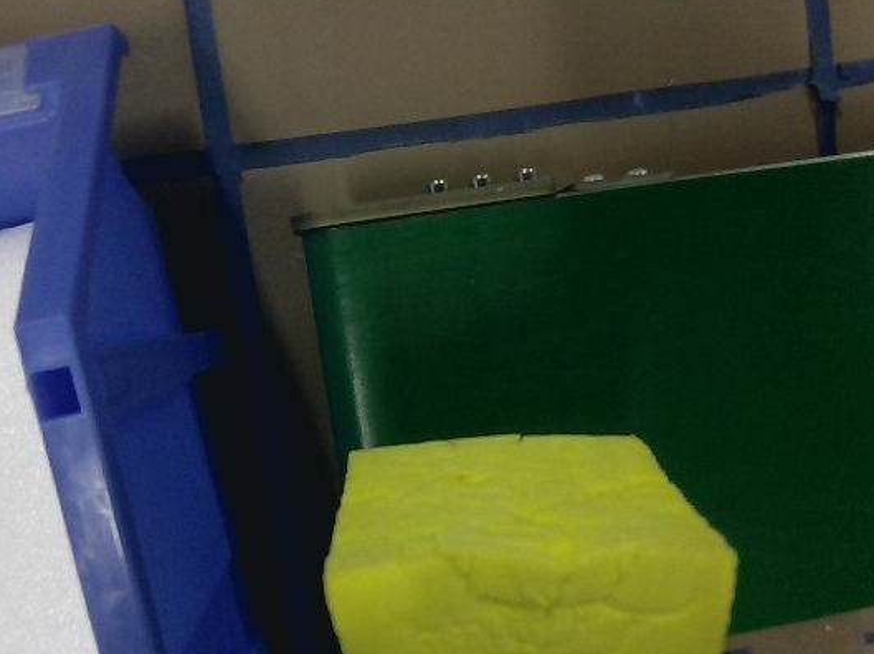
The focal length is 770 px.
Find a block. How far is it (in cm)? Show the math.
Location: (531, 593)
Edges: (326, 591), (732, 591)
Size in the image = 732 − 326 = 406 px
Real size ≈ 6.1 cm
Distance = focal length × real size ÷ size in the image = 770 × 6.1 ÷ 406 = 11.6 cm
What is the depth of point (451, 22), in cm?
29.1
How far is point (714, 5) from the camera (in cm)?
29.8
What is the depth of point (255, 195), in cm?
29.2
